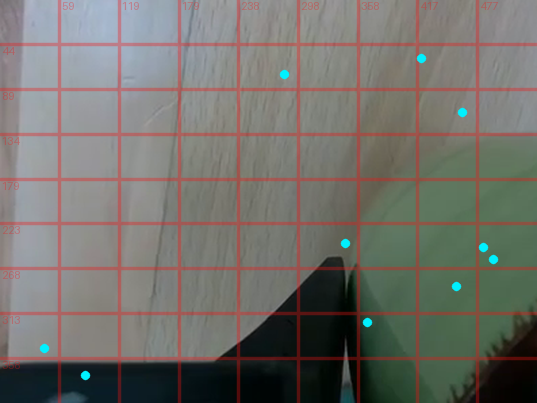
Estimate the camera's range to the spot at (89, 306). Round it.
Approx. 8 inches
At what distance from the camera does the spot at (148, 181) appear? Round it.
Approx. 7 inches
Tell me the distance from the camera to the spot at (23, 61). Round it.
Approx. 7 inches
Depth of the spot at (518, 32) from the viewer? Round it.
Approx. 7 inches
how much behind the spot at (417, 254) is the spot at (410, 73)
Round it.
Approx. 4 inches
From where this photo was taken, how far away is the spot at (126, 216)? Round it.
Approx. 8 inches
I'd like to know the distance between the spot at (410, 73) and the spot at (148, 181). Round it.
Approx. 5 inches
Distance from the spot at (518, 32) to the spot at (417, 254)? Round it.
Approx. 6 inches
